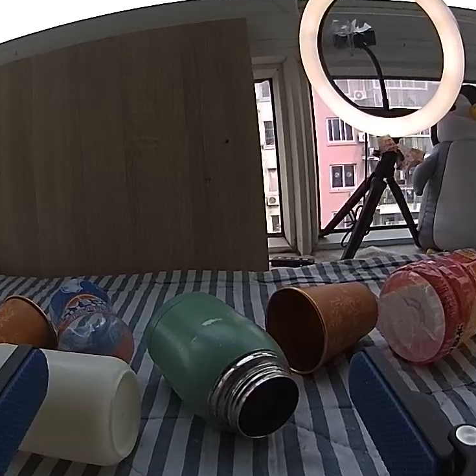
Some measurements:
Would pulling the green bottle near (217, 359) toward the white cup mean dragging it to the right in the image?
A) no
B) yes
A)

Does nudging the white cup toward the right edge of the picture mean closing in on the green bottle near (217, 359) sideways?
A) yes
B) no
A)

